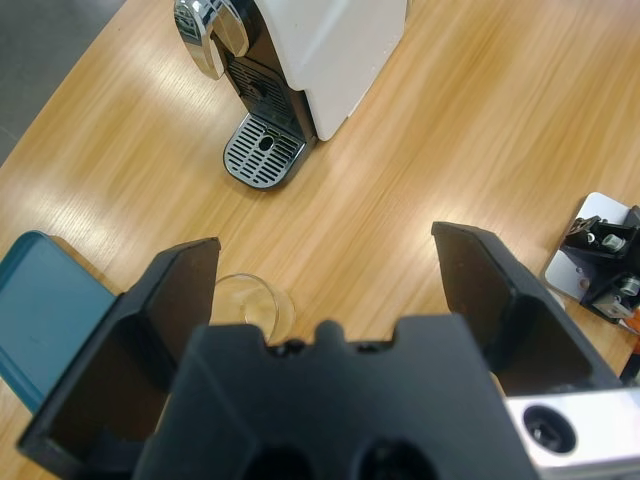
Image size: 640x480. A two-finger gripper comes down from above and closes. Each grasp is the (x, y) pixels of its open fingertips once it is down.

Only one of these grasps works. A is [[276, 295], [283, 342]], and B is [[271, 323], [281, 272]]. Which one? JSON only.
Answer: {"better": "B", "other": "finger_hits_object"}

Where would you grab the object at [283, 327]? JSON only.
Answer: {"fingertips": [[254, 313], [303, 313]]}

